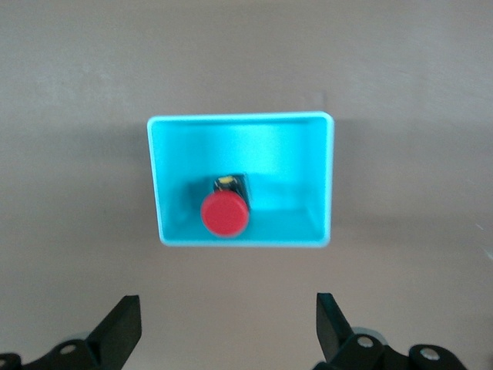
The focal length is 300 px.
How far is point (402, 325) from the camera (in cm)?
34.0
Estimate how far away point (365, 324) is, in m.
0.343
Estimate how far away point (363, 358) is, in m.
0.096
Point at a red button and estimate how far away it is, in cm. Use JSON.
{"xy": [225, 212], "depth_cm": 23.6}
